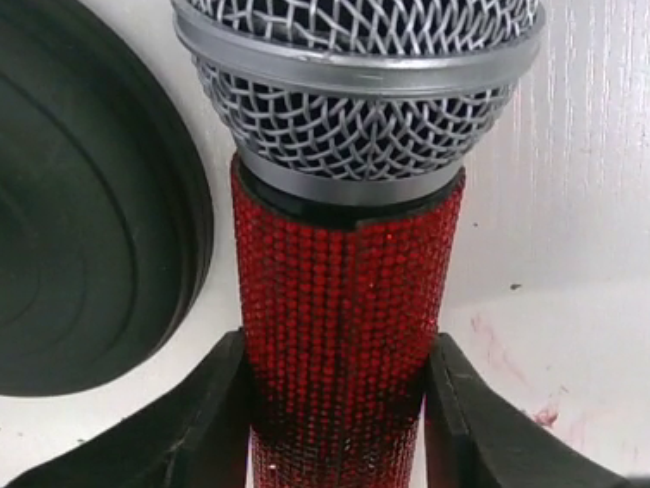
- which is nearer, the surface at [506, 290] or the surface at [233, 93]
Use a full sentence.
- Weighing the surface at [506, 290] against the surface at [233, 93] for camera distance, the nearer is the surface at [233, 93].
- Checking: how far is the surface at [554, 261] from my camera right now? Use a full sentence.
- The distance between the lens and the surface at [554, 261] is 0.148 m.
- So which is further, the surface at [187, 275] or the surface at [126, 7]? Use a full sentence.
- As for the surface at [187, 275] and the surface at [126, 7], the farther away is the surface at [187, 275].
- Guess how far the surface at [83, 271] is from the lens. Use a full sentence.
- The camera sees the surface at [83, 271] at a depth of 0.149 m.
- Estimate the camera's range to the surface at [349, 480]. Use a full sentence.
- The estimated depth of the surface at [349, 480] from the camera is 0.136 m.
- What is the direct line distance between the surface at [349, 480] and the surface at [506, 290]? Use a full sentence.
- The direct distance between the surface at [349, 480] and the surface at [506, 290] works out to 0.056 m.
